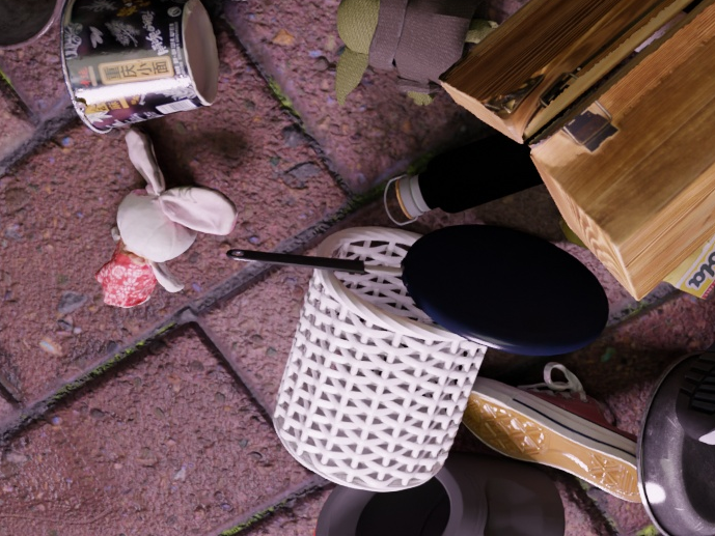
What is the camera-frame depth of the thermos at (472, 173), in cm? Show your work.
Edges: (383, 203), (530, 154)
Actual size parallel to the image plane ≈ 15.2 cm
Apparent size = sqrt((530 - 383)^2 + (203 - 154)^2) = 155 px
Focal length ≈ 950 px
Distance from the camera = focal length * actual size / apparent size = 950 * 15.2 / 155 = 93.2 cm
